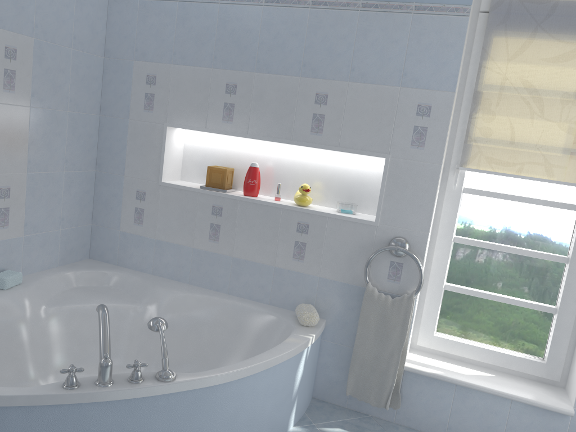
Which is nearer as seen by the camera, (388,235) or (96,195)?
(388,235)

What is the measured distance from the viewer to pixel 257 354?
2.58m

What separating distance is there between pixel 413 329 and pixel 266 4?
6.11ft

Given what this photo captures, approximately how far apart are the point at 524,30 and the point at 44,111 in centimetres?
240

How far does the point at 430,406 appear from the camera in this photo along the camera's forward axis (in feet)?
8.16

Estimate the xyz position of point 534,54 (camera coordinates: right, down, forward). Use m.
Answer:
(1.14, -0.75, 2.32)

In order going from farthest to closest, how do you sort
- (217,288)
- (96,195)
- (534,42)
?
(96,195)
(217,288)
(534,42)

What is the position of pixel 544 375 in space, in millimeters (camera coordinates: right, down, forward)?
(1269, 788, 2466)

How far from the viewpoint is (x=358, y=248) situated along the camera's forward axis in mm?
2523

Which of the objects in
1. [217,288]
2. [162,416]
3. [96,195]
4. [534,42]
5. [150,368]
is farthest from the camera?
[96,195]

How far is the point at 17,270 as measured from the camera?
261 centimetres

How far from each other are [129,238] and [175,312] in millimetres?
605

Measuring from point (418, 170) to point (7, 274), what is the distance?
207cm

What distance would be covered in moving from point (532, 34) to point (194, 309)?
2.16 metres

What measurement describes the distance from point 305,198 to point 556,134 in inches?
48.5

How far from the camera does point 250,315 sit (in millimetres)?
2670

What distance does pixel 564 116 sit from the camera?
230 cm

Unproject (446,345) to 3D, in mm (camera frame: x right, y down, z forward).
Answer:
(831, 678, 2610)

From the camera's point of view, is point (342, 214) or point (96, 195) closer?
point (342, 214)

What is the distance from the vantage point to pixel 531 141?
2.36 m

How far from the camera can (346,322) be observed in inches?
102

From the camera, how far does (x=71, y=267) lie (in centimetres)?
290

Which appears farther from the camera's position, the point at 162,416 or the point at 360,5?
the point at 360,5
